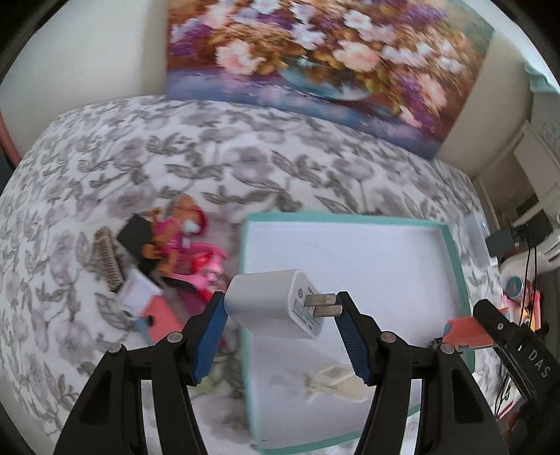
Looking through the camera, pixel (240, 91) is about 33 cm away.
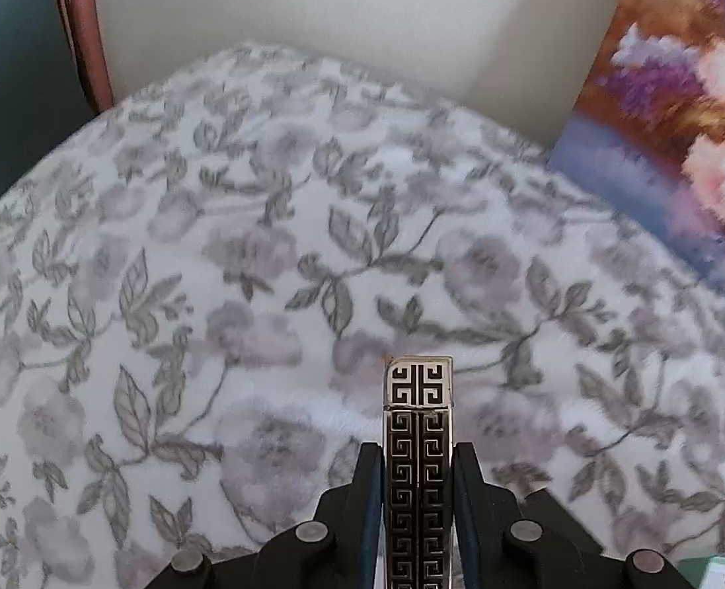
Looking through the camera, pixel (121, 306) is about 26 cm away.
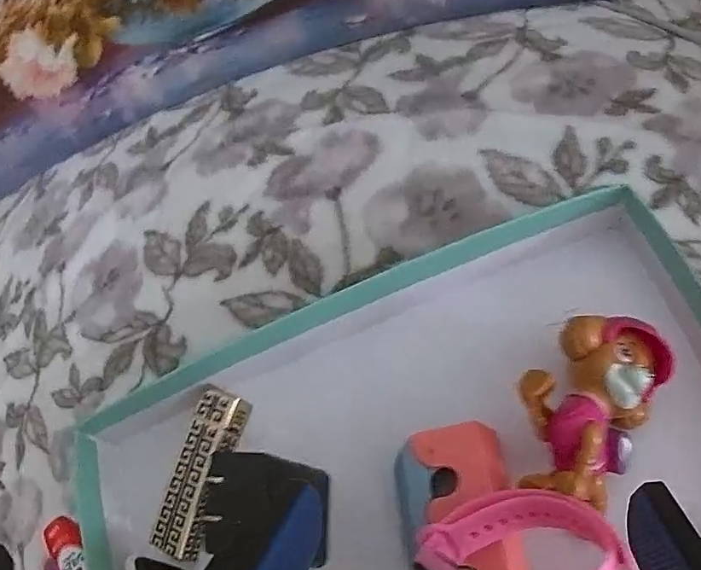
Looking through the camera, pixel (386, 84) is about 33 cm away.
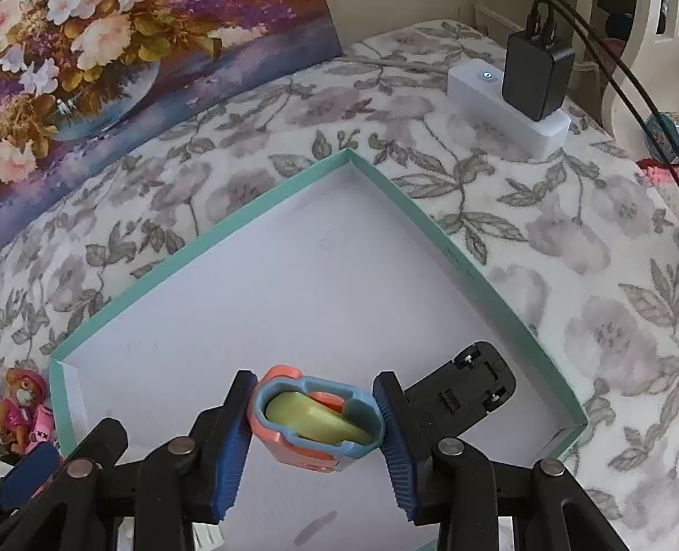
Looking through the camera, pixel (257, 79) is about 36 cm away.
